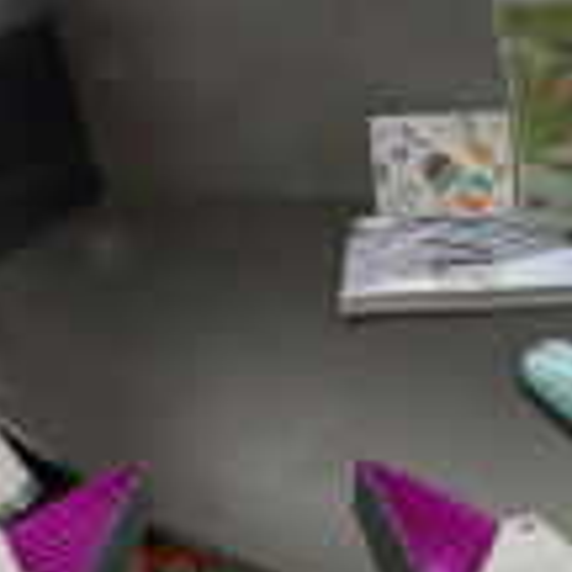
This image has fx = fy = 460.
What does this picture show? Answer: It shows a gripper with magenta pads over a dark grey surface that has a few printed items and a pale teal object on its right side.
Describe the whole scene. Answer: A mostly bare dark grey surface meets a grey wall or panel, with a dark panel-like shape at the upper left. On the right are a thick book or stack with a grey and white patterned cover, a white card with colourful pictures, a green picture-covered item and part of a pale teal object. Two gripper fingers with ribbed magenta pads reach in from the bottom.
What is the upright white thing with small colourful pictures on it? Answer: It looks like an illustrated card or small booklet.
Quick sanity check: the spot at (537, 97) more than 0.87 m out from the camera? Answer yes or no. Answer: No
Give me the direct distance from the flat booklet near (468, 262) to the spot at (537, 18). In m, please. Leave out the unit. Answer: 0.328
